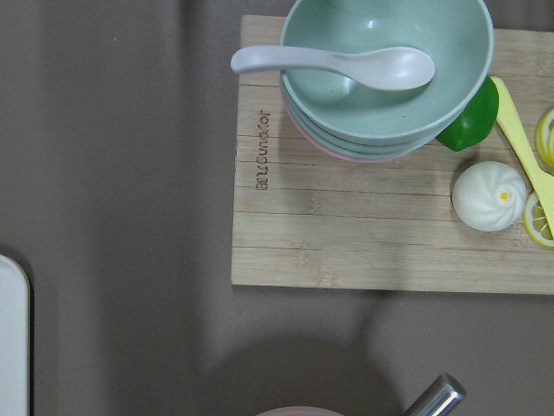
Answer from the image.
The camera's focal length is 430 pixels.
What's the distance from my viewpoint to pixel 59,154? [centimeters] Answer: 38.9
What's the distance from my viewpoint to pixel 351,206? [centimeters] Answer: 38.1
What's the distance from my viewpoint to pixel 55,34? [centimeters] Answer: 39.2
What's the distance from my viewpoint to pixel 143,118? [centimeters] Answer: 39.2
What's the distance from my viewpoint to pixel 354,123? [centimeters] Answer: 31.5
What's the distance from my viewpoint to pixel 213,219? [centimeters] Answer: 39.0
